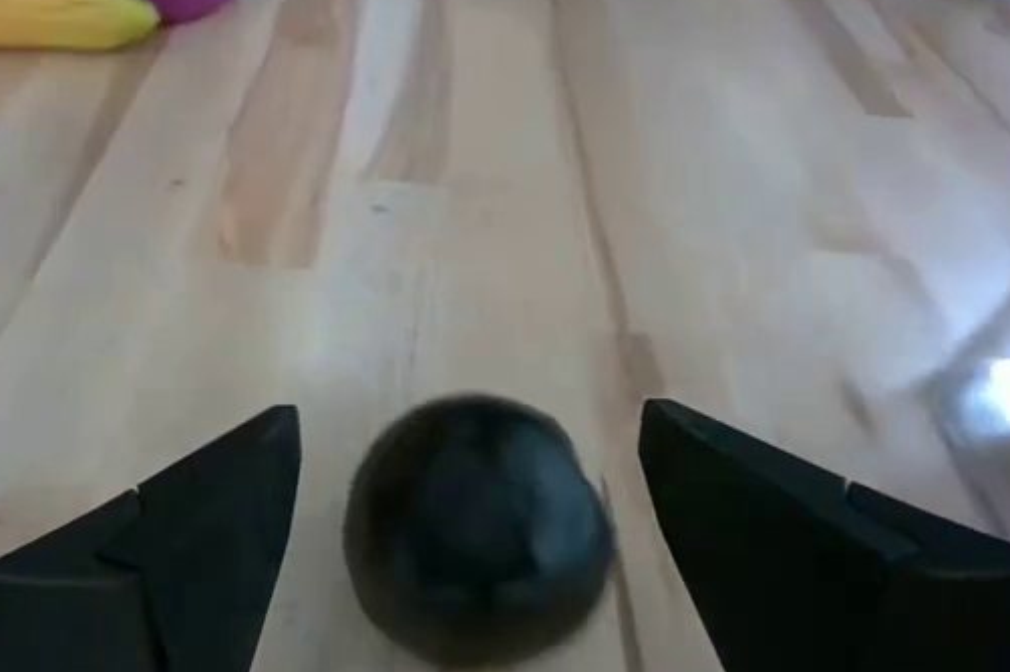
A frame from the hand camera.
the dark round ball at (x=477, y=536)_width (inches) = 2.0
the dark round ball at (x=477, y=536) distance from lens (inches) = 4.6
